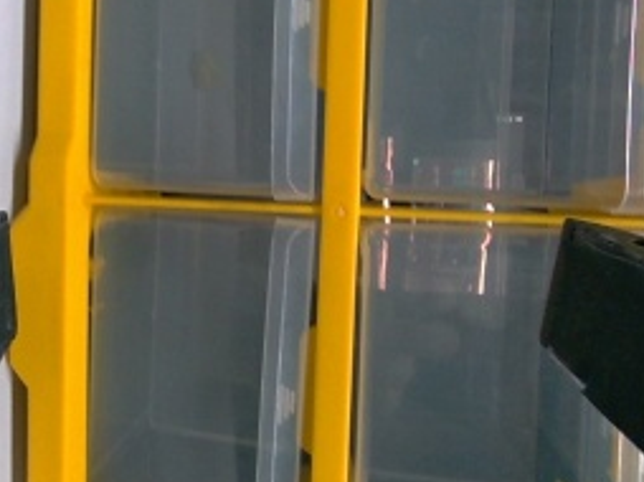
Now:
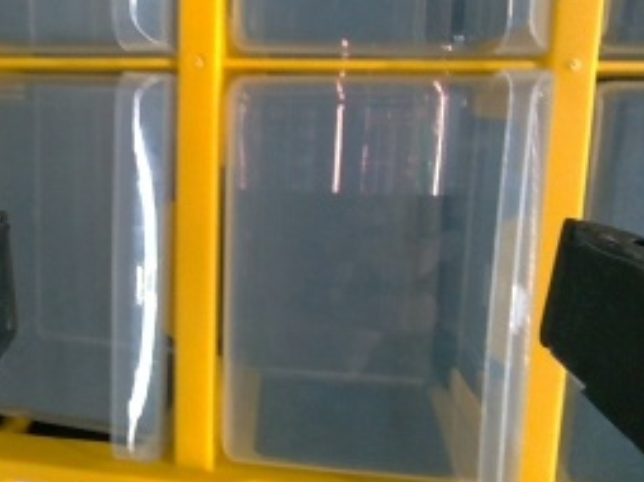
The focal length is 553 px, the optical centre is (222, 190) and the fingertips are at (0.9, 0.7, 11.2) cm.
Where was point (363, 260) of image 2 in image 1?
[484, 386]
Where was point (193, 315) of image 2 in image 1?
[330, 430]
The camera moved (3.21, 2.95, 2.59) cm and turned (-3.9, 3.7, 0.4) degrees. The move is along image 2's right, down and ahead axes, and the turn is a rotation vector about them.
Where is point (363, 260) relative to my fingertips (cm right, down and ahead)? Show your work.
Match in image 1: (484, 386)
Lens distortion: small
Corrected for the turn = (484, 386) rotated by (3.9, -3.7, -0.4) degrees = (438, 338)
Parallax in y = 338 - 260 = 78 px
Pixels from centre = 338 - 190 = 148 px
Depth = (focal length · move down - pixels from centre · move ahead) / parallax = (553 · 2.95 - 148 · 2.59) / 78 = (1631.35 - 383.32) / 78 = 1248.03 / 78 = 16.0 cm
Right of the camera = (x - centre x) · depth / focal length = (363 - 222) · 16.0 / 553 = 4.1 cm
Down from the camera = (y - centre y) · depth / focal length = (260 - 190) · 16.0 / 553 = 2.0 cm
From the fingertips = (right, down, depth) - fingertips = (4.1, 2.0, 16.0) - (0.9, 0.7, 11.2) = (3.2, 1.3, 4.8) cm
Between the fingers? no
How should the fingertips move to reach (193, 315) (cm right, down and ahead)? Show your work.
Match in image 1: (330, 430)
Lens distortion: small
Corrected for the turn = (330, 430) rotated by (3.9, -3.7, -0.4) degrees = (292, 384)
Parallax in x = 292 - 193 = 99 px
Pixels from centre = 292 - 222 = 70 px
Depth = (focal length · move right - pixels from centre · move ahead) / parallax = (553 · 3.21 - 70 · 2.59) / 99 = (1775.13 - 181.3) / 99 = 1593.83 / 99 = 16.1 cm
Right of the camera = (x - centre x) · depth / focal length = (193 - 222) · 16.1 / 553 = -0.8 cm
Down from the camera = (y - centre y) · depth / focal length = (315 - 190) · 16.1 / 553 = 3.6 cm
From the fingertips = (right, down, depth) - fingertips = (-0.8, 3.6, 16.1) - (0.9, 0.7, 11.2) = (-1.7, 2.9, 4.9) cm
Between the fingers? no
